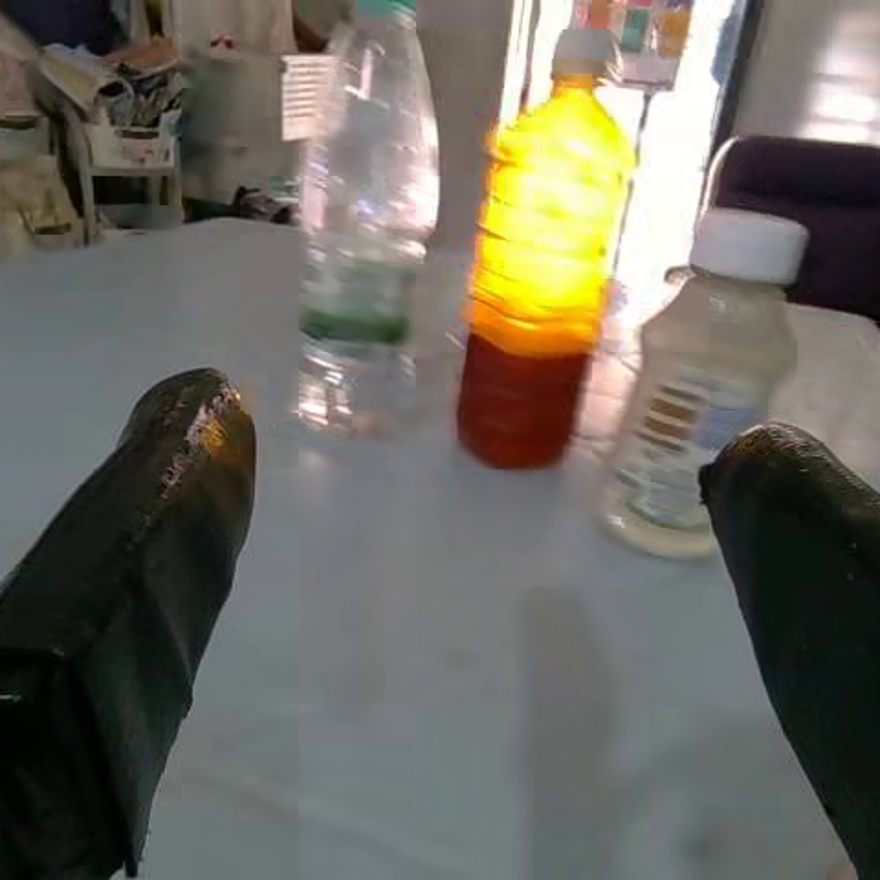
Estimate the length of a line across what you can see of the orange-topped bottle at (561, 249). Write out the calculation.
True span ≈ 5.9 cm
Endpoints: (479, 237), (609, 257)
Apparent span = √((609 - 479)² + (257 - 237)²) = 132 px
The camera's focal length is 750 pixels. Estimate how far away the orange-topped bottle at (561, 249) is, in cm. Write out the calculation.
Depth = focal length · true span / apparent span = 750 · 5.9 / 132 = 33.5 cm
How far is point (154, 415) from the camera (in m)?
0.084
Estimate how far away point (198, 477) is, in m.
0.078
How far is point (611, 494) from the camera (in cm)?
30.0
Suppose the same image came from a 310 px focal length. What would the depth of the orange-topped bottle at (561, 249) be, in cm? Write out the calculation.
Depth = focal length · true span / apparent span = 310 · 5.9 / 132 = 13.9 cm
